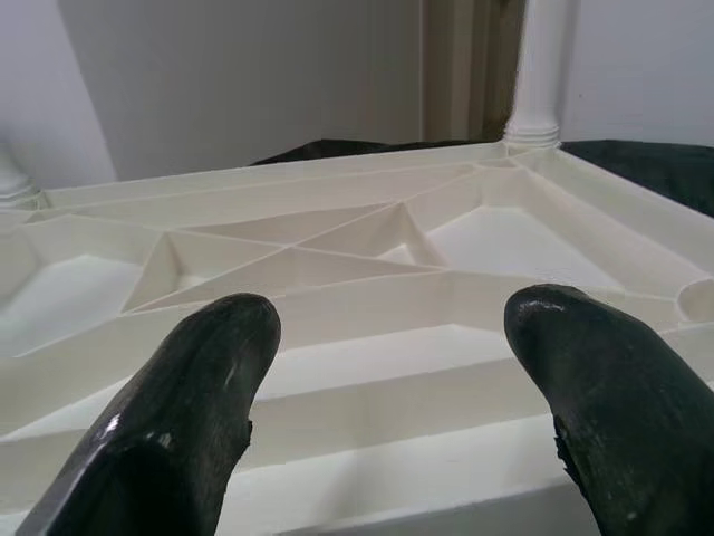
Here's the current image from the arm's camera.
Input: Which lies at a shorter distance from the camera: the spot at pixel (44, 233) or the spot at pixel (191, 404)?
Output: the spot at pixel (191, 404)
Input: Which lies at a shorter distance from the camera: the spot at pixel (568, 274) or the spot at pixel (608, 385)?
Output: the spot at pixel (608, 385)
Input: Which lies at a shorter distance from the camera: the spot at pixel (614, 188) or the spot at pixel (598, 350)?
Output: the spot at pixel (598, 350)
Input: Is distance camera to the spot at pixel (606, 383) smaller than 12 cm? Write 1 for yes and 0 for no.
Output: 1
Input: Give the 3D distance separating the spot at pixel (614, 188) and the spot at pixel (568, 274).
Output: 8.3 cm
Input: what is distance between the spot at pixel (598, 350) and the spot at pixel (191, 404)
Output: 6.3 cm
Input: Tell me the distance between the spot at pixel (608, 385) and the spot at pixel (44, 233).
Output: 36.4 cm
